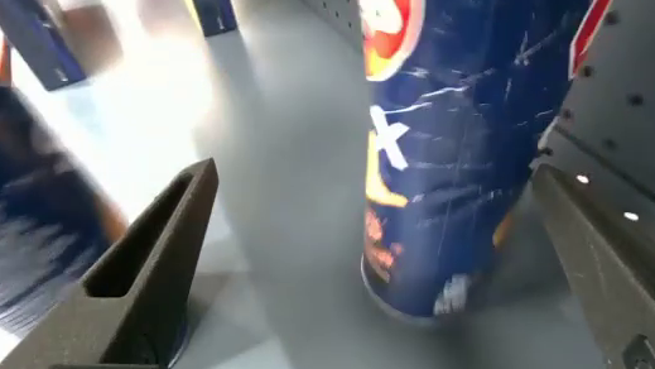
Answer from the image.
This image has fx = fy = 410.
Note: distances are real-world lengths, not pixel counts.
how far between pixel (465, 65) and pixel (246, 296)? 18.8 cm
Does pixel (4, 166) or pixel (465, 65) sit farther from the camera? Pixel (4, 166)
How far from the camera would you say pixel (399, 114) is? 12.3 cm
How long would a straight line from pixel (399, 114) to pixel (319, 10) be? 35.9 cm
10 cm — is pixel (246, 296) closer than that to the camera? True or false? False
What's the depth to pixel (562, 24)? 9.2 cm
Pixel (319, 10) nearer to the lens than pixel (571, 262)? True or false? False
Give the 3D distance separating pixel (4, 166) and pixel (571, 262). 15.5 cm
